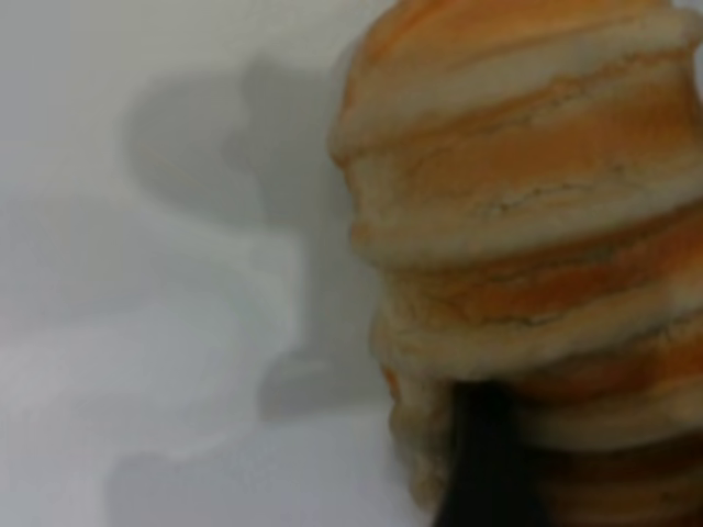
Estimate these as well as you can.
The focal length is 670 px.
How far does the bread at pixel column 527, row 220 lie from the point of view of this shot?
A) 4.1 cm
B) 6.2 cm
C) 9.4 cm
C) 9.4 cm
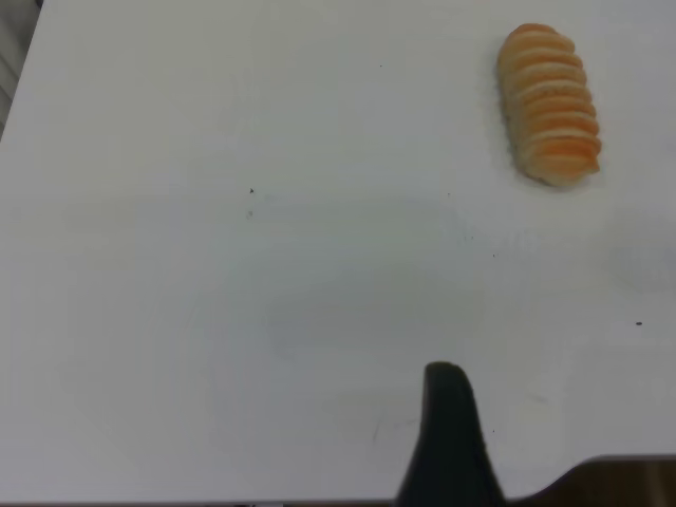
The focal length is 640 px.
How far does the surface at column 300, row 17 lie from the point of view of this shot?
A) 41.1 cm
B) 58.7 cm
B) 58.7 cm
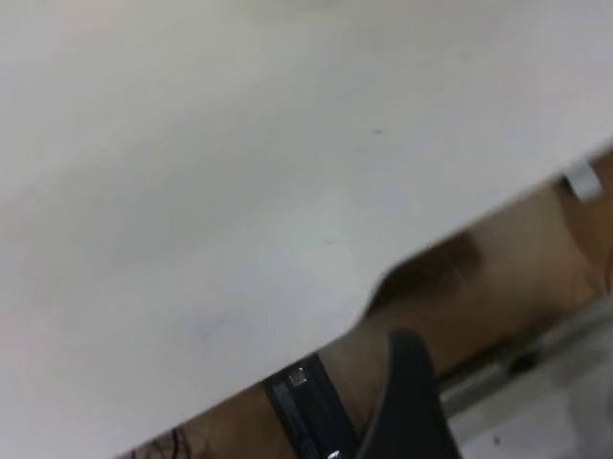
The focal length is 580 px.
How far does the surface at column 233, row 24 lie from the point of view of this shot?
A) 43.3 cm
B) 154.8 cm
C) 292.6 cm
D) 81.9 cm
A) 43.3 cm
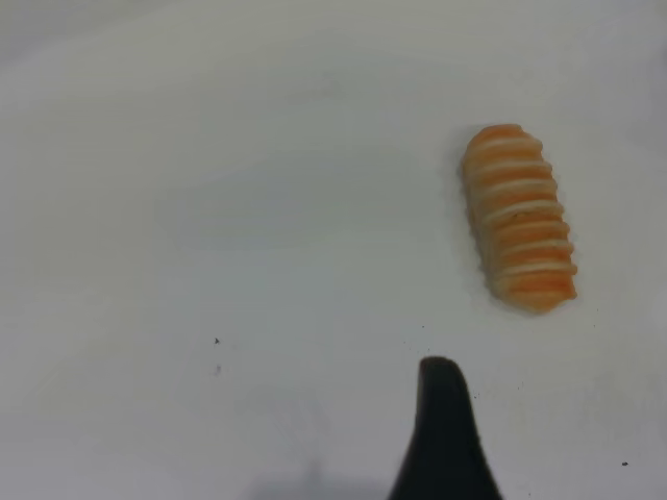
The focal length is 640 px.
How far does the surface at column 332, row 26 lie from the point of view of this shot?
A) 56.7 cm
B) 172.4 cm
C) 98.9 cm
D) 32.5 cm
A) 56.7 cm
